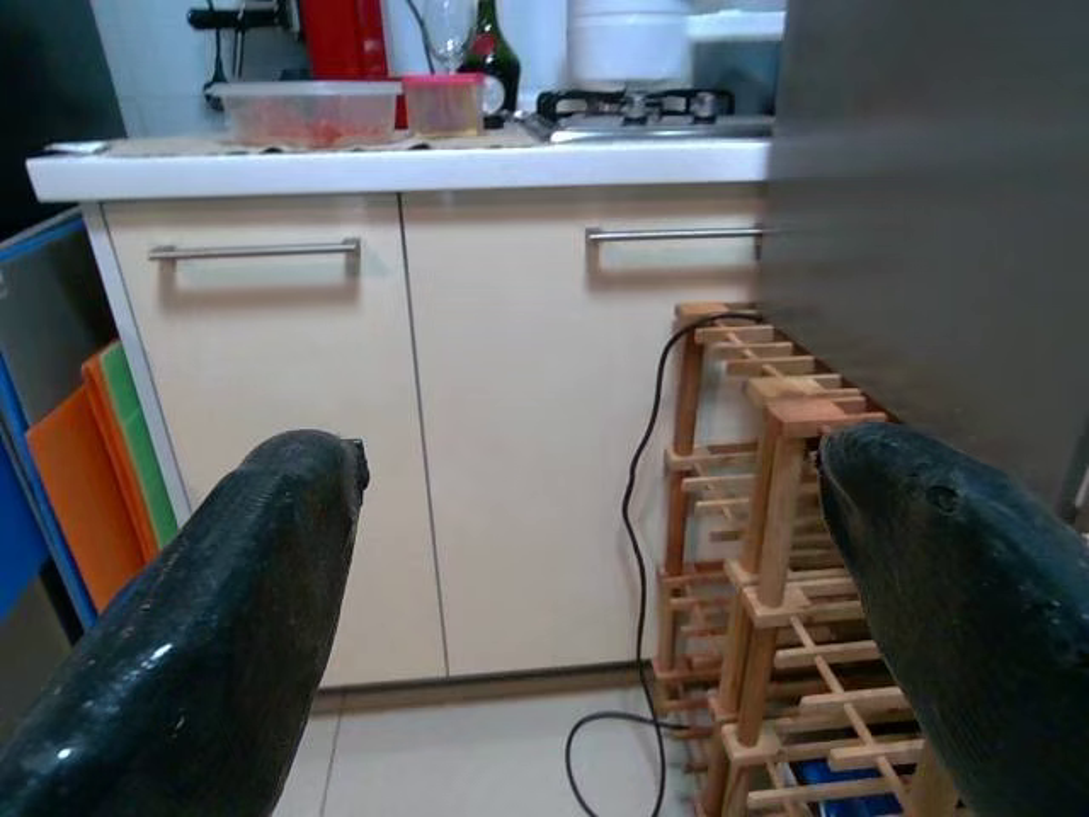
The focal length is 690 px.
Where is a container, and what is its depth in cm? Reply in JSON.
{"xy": [300, 114], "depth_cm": 72.8}
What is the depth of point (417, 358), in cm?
78.2
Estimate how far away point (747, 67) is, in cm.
103.1
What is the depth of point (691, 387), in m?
0.802
